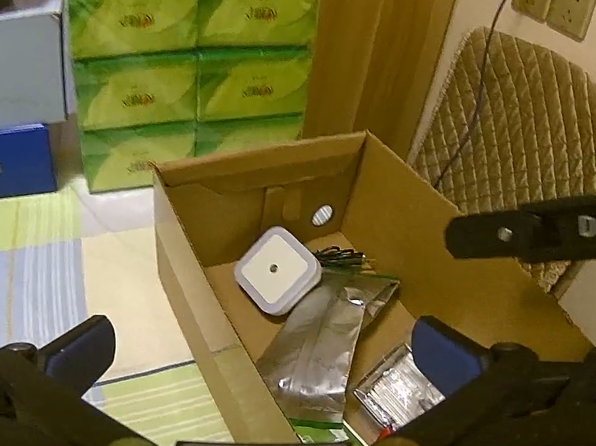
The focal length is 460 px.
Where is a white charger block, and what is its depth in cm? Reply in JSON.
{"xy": [276, 272], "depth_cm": 39.5}
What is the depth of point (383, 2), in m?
0.761
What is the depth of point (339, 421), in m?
0.279
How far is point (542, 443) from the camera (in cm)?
5.3
